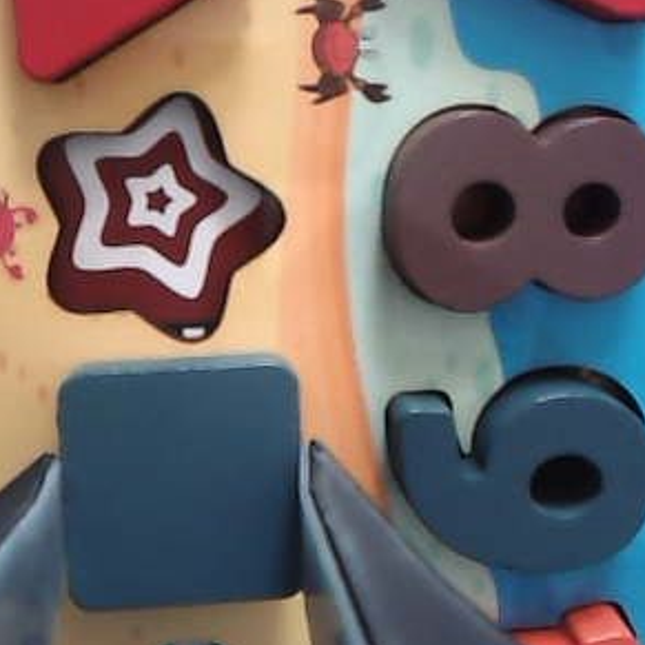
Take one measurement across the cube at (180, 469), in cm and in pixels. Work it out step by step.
Real size: about 3.3 cm
Opposite edges: (175, 359), (188, 605)
Apparent size = sqrt((188 - 175)^2 + (605 - 359)^2) = 246 px
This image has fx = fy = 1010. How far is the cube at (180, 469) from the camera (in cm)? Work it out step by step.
Distance from the camera = focal length * real size / apparent size = 1010 * 3.3 / 246 = 13.5 cm
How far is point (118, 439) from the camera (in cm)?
13.3
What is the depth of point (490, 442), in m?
0.145
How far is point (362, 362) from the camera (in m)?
0.147
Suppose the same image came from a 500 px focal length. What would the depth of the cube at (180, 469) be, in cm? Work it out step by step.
Distance from the camera = focal length * real size / apparent size = 500 * 3.3 / 246 = 6.7 cm
